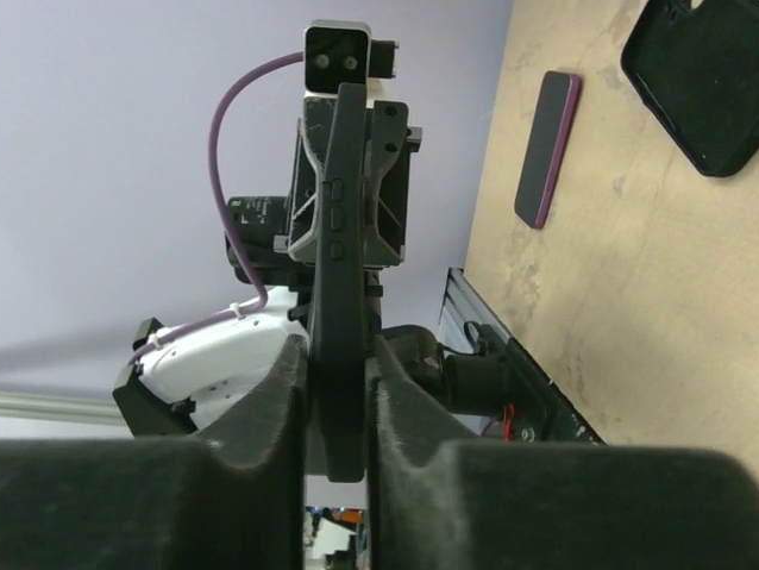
does the gripper need to shift right to line up with the black phone case seen at x=721, y=63
Answer yes or no.

yes

How far is it, along the gripper's heading, from the fingertips to the black phone case seen at x=721, y=63 in millimeters?

201

